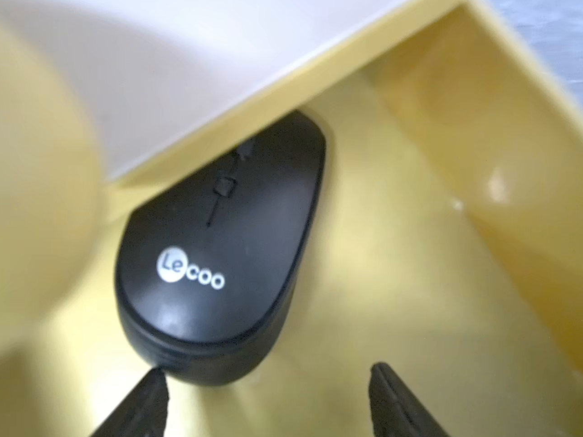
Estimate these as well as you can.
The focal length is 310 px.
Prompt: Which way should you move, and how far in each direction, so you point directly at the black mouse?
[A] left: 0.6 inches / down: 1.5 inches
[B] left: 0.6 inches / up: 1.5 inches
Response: [B] left: 0.6 inches / up: 1.5 inches

